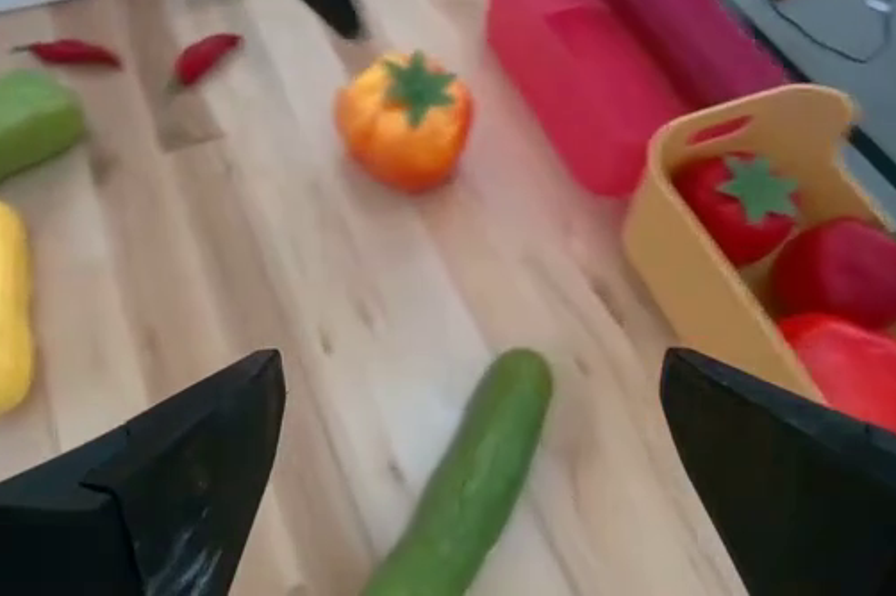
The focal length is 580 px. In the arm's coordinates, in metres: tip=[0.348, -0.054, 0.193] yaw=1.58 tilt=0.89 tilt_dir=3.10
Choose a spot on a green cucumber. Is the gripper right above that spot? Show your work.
Green cucumber: pixel (431, 568)
Going straight down, the gripper lands at: (418, 511)
Gap right in the image ≈ 0.005 m
Gap up in the image ≈ -0.023 m
Image right, in the arm's axes = (cos(yaw), sin(yaw)) = (cos(1.58), sin(1.58)) = (-0.009, 1.000)
Image up, in the arm's axes = (-sin(yaw), cos(yaw)) = (-1.000, -0.009)
Move = gap right · image right + gap up · image up = 0.005 · (-0.009, 1.000) + (-0.023) · (-1.000, -0.009) = (0.023, 0.005) m
Target = tip + move = (0.348, -0.054) + (0.023, 0.005) = (0.371, -0.049) m
Length of the move = √(0.023² + 0.005²) = 0.024 m
Lined up (within 0.02 m)? 0.024 ≥ 0.02, so no
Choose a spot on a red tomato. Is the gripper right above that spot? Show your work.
Red tomato: pixel (739, 197)
Going straight down, the gripper lands at: (418, 511)
Gap right in the image ≈ 0.166 m
Gap up in the image ≈ 0.153 m
Image right, in the arm's axes = (cos(yaw), sin(yaw)) = (cos(1.58), sin(1.58)) = (-0.009, 1.000)
Image up, in the arm's axes = (-sin(yaw), cos(yaw)) = (-1.000, -0.009)
Move = gap right · image right + gap up · image up = 0.166 · (-0.009, 1.000) + 0.153 · (-1.000, -0.009) = (-0.154, 0.165) m
Target = tip + move = (0.348, -0.054) + (-0.154, 0.165) = (0.194, 0.111) m
Length of the move = √((-0.154)² + 0.165²) = 0.226 m
Lined up (within 0.02 m)? 0.226 ≥ 0.02, so no
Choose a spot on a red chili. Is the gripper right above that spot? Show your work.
Red chili: pixel (200, 57)
Going straight down, the gripper lands at: (418, 511)
Gap right in the image ≈ -0.149 m
Gap up in the image ≈ 0.283 m
Image right, in the arm's axes = (cos(yaw), sin(yaw)) = (cos(1.58), sin(1.58)) = (-0.009, 1.000)
Image up, in the arm's axes = (-sin(yaw), cos(yaw)) = (-1.000, -0.009)
Move = gap right · image right + gap up · image up = -0.149 · (-0.009, 1.000) + 0.283 · (-1.000, -0.009) = (-0.282, -0.152) m
Target = tip + move = (0.348, -0.054) + (-0.282, -0.152) = (0.066, -0.206) m
Length of the move = √((-0.282)² + (-0.152)²) = 0.320 m
Lined up (within 0.02 m)? 0.320 ≥ 0.02, so no
